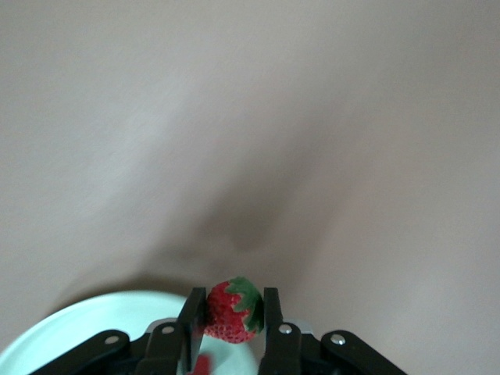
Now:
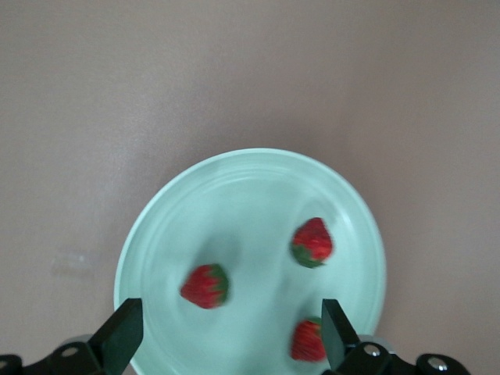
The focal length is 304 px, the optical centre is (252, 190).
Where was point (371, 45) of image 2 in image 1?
[307, 201]
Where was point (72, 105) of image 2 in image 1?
out of view
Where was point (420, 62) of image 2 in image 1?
[354, 224]
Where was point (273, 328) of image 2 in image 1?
out of view
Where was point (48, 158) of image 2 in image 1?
out of view
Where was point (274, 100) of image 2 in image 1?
[192, 238]
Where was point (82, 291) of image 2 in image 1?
out of view
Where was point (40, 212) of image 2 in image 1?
out of view
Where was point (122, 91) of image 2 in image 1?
[40, 204]
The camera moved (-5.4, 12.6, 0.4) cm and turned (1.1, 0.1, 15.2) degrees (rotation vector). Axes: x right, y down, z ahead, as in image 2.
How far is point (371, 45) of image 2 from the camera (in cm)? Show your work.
Match in image 1: (307, 201)
Lens distortion: small
Corrected for the turn = (307, 201) rotated by (-1.1, -0.1, -15.2) degrees = (308, 192)
Disparity in y = 192 − 45 = 147 px
Pixels from centre = 192 − 190 = 2 px
Depth = (focal length × move down − pixels from centre × move ahead) ÷ disparity = (304 × 12.6 − 2 × 0.4) ÷ 147 = (3830.4 − 0.8) ÷ 147 = 3829.6 ÷ 147 = 26.1 cm
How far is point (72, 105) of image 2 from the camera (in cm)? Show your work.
Match in image 1: out of view, so can't triangulate
Depth by eye ≈ 20.8 cm
